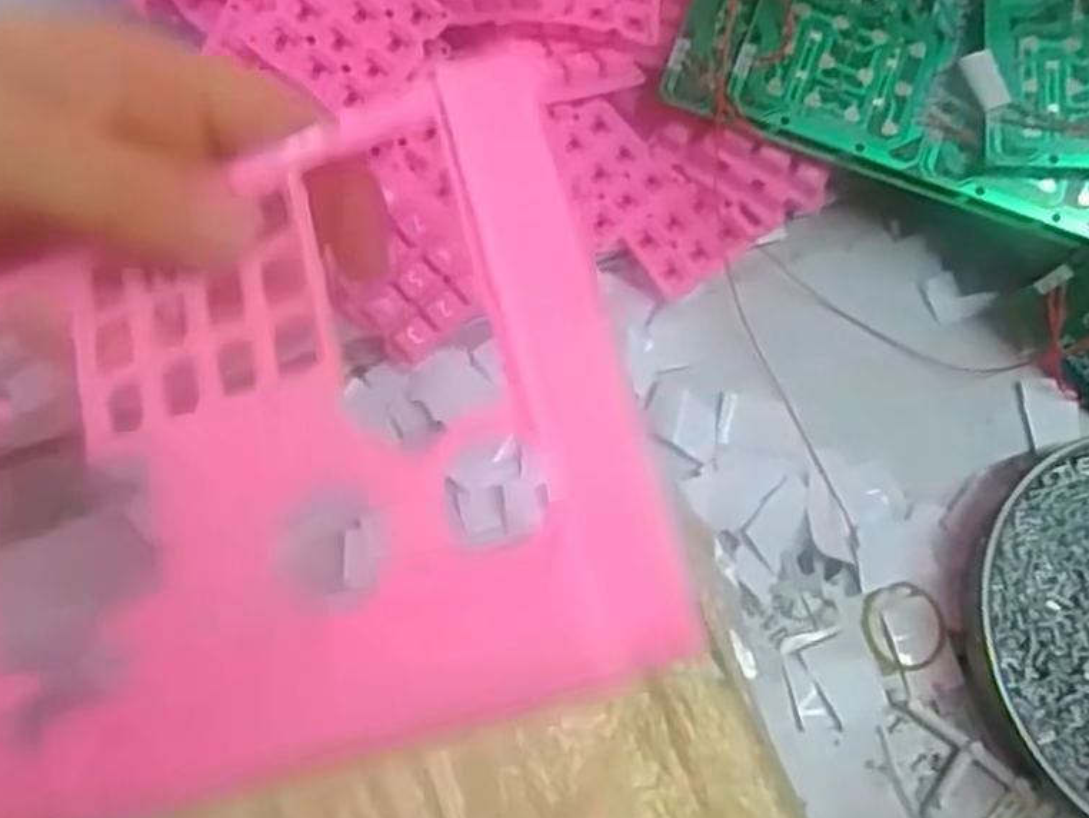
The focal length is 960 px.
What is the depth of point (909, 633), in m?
0.327
